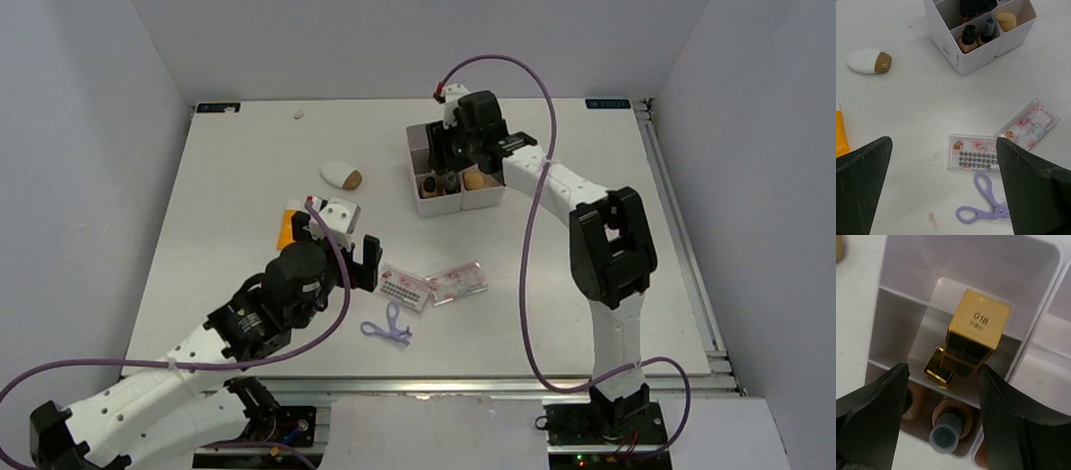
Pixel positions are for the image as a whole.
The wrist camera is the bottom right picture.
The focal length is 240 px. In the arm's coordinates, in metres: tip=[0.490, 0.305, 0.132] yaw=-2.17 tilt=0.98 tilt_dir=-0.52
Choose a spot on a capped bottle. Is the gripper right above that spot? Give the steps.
Capped bottle: at (943, 436)
Spot straight below the gripper: (948, 368)
Gap right in the image ≈ 0.000 m
Gap up in the image ≈ -0.044 m
Image right, in the arm's axes = (cos(yaw), sin(yaw)) = (cos(-2.17), sin(-2.17)) = (-0.564, -0.826)
Image up, in the arm's axes = (-sin(yaw), cos(yaw)) = (0.826, -0.564)
Move = gap right · image right + gap up · image up = 0.000 · (-0.564, -0.826) + (-0.044) · (0.826, -0.564) = (-0.036, 0.025) m
Target = tip + move = (0.490, 0.305) + (-0.036, 0.025) = (0.454, 0.330) m
Distance to move = √((-0.036)² + 0.025²) = 0.044 m
Lined up (within 0.02 m)? 0.044 ≥ 0.02, so no
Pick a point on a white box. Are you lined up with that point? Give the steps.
White box: at (963, 254)
Spot straight below the gripper: (948, 368)
Gap right in the image ≈ 0.013 m
Gap up in the image ≈ 0.078 m
Image right, in the arm's axes = (cos(yaw), sin(yaw)) = (cos(-2.17), sin(-2.17)) = (-0.564, -0.826)
Image up, in the arm's axes = (-sin(yaw), cos(yaw)) = (0.826, -0.564)
Move = gap right · image right + gap up · image up = 0.013 · (-0.564, -0.826) + 0.078 · (0.826, -0.564) = (0.057, -0.055) m
Target = tip + move = (0.490, 0.305) + (0.057, -0.055) = (0.547, 0.250) m
Distance to move = √(0.057² + (-0.055)²) = 0.079 m
Lined up (within 0.02 m)? 0.079 ≥ 0.02, so no
